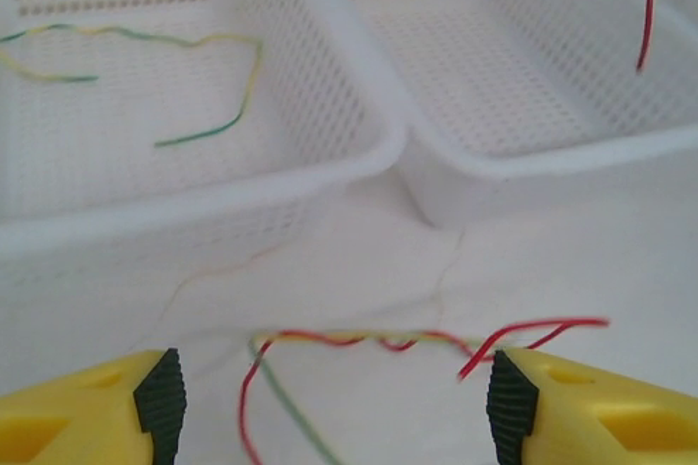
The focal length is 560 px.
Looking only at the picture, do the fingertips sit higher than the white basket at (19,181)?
no
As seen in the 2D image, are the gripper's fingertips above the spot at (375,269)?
no
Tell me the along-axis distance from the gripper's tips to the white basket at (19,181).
25.4 centimetres
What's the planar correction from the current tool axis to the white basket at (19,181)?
left: 20.6 centimetres, then down: 9.3 centimetres
